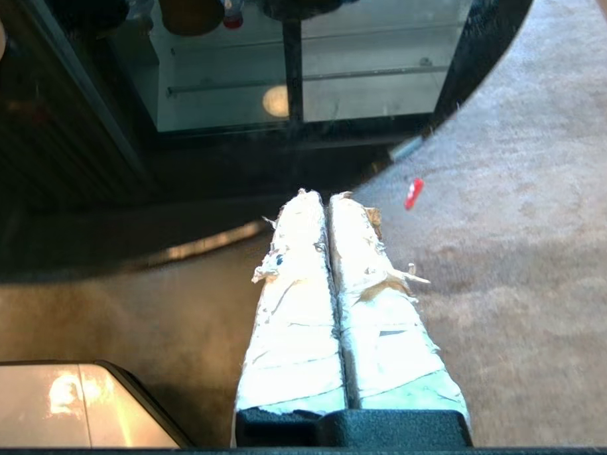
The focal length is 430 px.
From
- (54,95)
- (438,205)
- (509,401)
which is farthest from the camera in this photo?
(438,205)

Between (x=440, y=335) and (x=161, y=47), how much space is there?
1.916ft

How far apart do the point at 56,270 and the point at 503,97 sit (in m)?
0.901

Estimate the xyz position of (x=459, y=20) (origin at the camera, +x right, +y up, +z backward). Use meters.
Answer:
(0.142, 0.189, -0.400)

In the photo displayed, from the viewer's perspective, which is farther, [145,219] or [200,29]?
[200,29]

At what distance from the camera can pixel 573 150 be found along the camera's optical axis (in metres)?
0.853

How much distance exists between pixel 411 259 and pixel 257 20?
0.494 m

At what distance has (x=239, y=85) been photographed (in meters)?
0.372

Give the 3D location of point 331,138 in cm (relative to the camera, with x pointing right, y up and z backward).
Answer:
(2.2, 7.1, -34.7)

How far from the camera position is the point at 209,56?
387 mm

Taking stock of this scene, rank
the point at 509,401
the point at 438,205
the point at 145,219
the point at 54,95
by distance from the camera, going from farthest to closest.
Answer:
the point at 438,205 > the point at 509,401 > the point at 54,95 > the point at 145,219

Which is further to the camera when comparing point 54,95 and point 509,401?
point 509,401

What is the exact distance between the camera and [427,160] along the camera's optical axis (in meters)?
0.849

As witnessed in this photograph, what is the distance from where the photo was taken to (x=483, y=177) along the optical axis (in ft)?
2.725

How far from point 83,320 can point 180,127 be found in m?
0.524

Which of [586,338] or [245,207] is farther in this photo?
[586,338]

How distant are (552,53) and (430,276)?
0.605 meters

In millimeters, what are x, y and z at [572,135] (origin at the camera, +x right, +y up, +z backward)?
(531, 181, -868)

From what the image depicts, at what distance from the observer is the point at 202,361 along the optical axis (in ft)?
2.276

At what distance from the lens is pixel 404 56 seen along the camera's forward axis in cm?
38.3

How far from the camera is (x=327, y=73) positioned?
376 mm

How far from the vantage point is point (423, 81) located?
0.371m

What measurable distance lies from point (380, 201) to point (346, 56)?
45.5 centimetres
